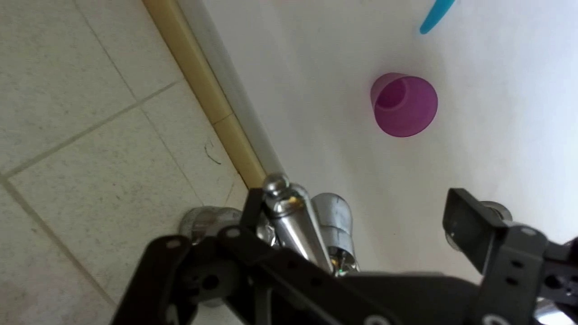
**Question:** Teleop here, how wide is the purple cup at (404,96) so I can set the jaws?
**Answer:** 3.1 inches

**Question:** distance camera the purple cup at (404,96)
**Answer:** 15.8 inches

